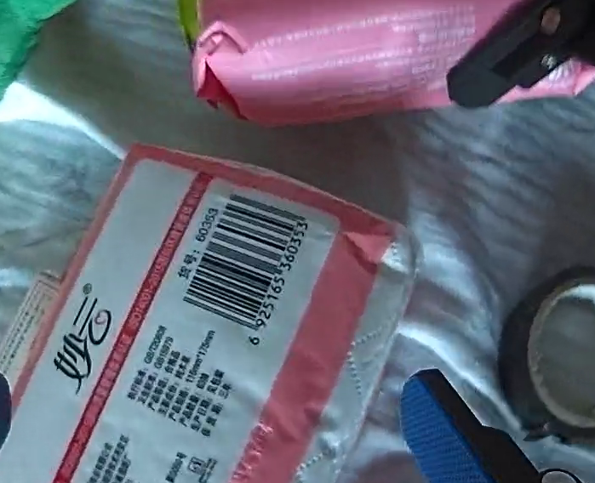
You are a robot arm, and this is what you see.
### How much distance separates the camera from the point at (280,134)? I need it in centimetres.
19 cm, roughly.

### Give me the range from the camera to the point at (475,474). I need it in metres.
Roughly 0.08 m.

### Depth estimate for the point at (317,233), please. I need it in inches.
Close to 5 in.

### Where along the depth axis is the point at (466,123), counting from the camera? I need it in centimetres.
It's about 19 cm away.

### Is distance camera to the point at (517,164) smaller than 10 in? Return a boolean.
True

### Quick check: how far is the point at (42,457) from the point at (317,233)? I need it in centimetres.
Somewhere around 9 cm.

